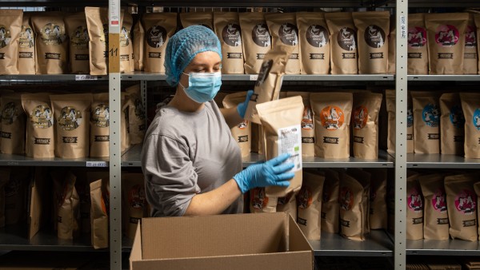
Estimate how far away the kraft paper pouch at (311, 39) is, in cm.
302.9
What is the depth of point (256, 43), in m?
3.021
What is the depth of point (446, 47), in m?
3.033
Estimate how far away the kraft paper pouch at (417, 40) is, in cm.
305.7
